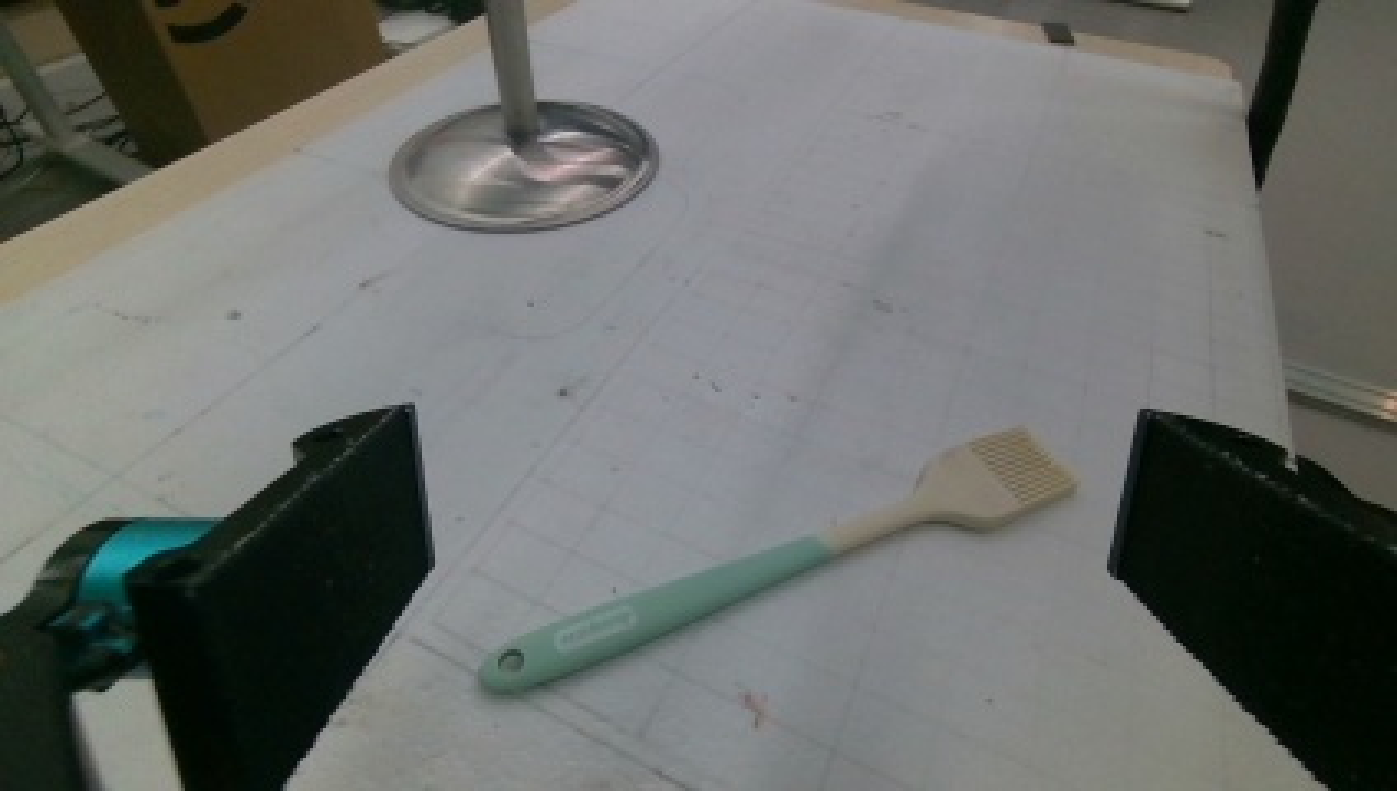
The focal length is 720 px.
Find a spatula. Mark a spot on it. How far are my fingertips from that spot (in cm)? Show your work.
Where the fingertips would meet: at (759, 442), depth ~ 11.4 cm
Spatula: at (996, 476), depth ~ 25.0 cm
Forward = object depth - fingertip depth = 25.0 - 11.4 = 13.6 cm
Right of the fingertips ~ 9.5 cm
Down from the fingertips ~ 2.1 cm
Distance = sqrt(forward**2 + right**2 + down**2) = sqrt(13.6**2 + 9.5**2 + 2.1**2) = 16.7 cm
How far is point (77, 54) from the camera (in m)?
1.860
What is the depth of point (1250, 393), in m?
0.289
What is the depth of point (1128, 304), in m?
0.328
